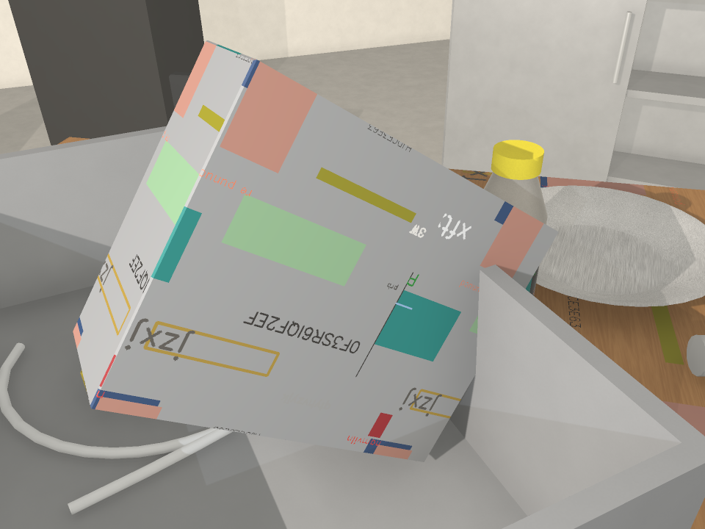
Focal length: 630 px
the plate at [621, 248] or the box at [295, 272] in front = The box.
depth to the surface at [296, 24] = 3405 mm.
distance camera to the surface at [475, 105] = 1658 mm.
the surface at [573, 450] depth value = 278 mm.
